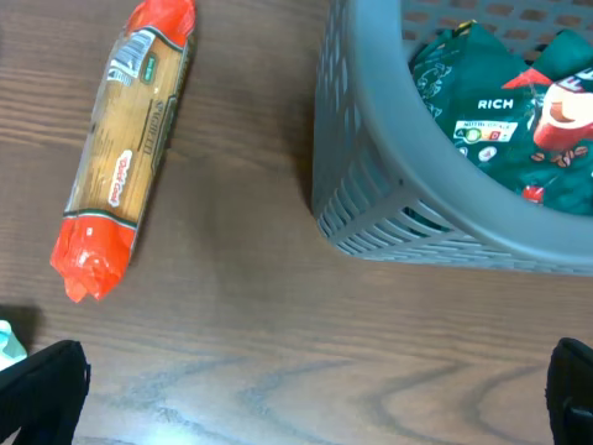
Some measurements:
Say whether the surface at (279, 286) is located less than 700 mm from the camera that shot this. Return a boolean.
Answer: True
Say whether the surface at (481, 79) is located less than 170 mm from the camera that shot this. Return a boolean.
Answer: False
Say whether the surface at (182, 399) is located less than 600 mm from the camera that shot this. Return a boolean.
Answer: True
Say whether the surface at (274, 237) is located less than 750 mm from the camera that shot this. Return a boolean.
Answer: True
